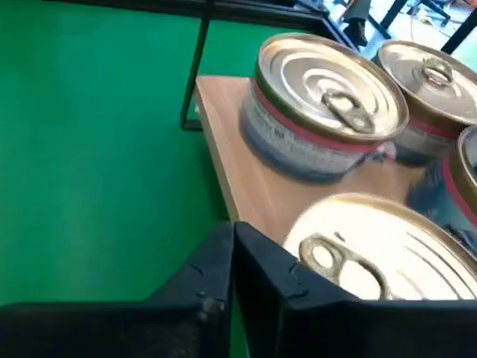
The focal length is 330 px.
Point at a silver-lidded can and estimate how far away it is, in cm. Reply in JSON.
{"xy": [324, 111], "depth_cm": 15.9}
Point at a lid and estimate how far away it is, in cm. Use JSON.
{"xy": [331, 90], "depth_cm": 17.2}
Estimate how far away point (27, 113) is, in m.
0.227
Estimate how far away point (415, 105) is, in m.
0.185
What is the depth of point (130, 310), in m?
0.035
